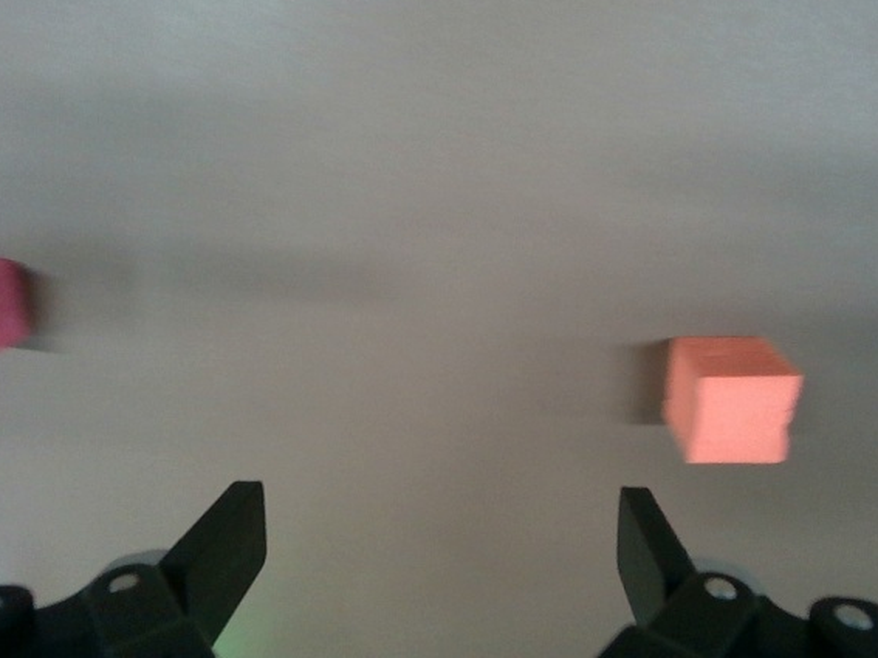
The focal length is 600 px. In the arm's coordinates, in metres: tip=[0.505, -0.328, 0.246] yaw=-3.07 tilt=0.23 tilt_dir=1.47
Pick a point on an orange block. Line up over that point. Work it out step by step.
Orange block: pixel (731, 394)
Going straight down, the gripper lands at: (478, 270)
Gap right in the image ≈ 0.154 m
Gap up in the image ≈ -0.063 m
Image right, in the arm's axes = (cos(yaw), sin(yaw)) = (cos(-3.07), sin(-3.07)) = (-0.997, -0.072)
Image up, in the arm's axes = (-sin(yaw), cos(yaw)) = (0.072, -0.997)
Move = gap right * image right + gap up * image up = 0.154 * (-0.997, -0.072) + (-0.063) * (0.072, -0.997) = (-0.158, 0.052) m
Goal = tip + move = (0.505, -0.328) + (-0.158, 0.052) = (0.347, -0.276) m
Length of the move = sqrt((-0.158)^2 + 0.052^2) = 0.166 m
Lined up before the move (within 0.02 m)? 0.166 >= 0.02, so no
